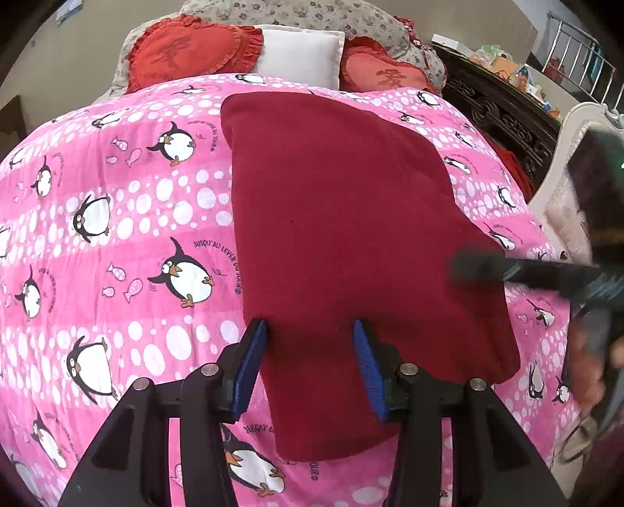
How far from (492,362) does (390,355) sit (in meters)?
0.113

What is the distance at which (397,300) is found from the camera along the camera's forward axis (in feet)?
0.417

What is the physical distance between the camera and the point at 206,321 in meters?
0.146

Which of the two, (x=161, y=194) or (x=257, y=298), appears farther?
(x=161, y=194)

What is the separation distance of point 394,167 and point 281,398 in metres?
0.164

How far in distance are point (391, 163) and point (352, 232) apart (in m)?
0.069

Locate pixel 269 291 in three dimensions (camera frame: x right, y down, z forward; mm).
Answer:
(-22, 15, 122)

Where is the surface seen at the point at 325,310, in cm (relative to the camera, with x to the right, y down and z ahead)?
(0.7, 2.4, 11.9)

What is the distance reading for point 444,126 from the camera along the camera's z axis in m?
0.347

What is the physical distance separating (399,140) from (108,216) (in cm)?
27.2

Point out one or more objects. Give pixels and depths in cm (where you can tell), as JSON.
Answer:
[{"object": "garment", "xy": [351, 241], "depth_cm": 13.1}, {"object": "white pillow", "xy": [302, 54]}, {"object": "pink penguin-print quilt", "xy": [117, 219], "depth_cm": 16.6}]

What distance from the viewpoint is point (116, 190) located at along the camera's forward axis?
169 mm

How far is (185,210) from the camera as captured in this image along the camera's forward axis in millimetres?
178

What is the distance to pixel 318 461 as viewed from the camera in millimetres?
105

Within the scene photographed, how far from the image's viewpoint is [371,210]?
0.139m

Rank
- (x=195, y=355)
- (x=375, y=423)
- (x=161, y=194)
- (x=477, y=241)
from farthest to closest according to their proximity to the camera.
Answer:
(x=161, y=194), (x=477, y=241), (x=195, y=355), (x=375, y=423)

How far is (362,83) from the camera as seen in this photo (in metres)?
0.620

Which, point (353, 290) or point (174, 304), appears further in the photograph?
point (174, 304)
